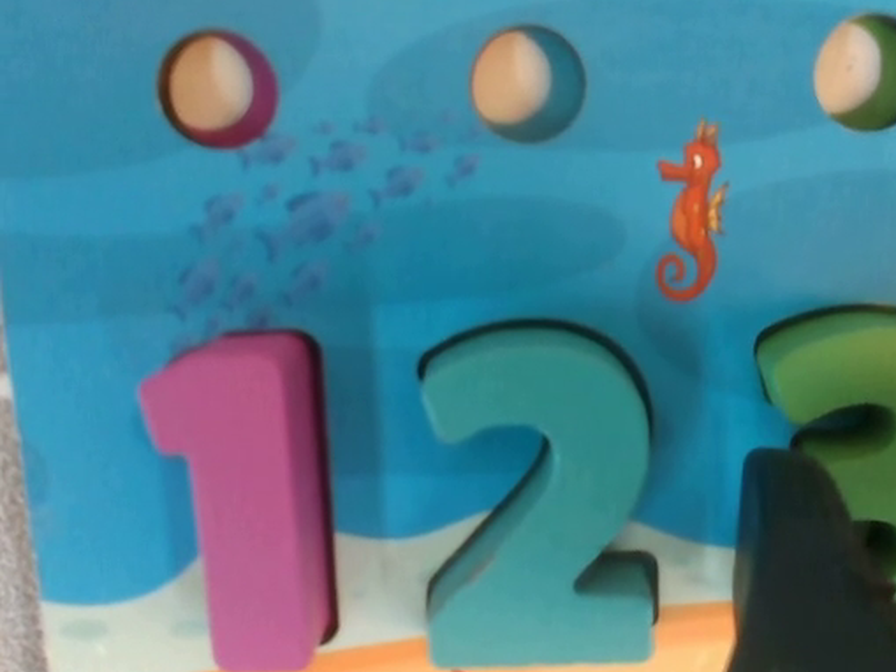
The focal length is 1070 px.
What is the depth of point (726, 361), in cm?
12.3
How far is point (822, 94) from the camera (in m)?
0.120
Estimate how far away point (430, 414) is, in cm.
11.7
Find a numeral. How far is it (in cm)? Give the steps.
Pixel: (525, 593)
Edge pixels: (533, 327), (543, 664)
Span in pixels = √((543 - 533)² + (664 - 327)²) = 337 px
Actual span ≈ 3.9 cm
Depth = focal length × actual span / span in pixels = 1070 × 3.9 / 337 = 12.4 cm
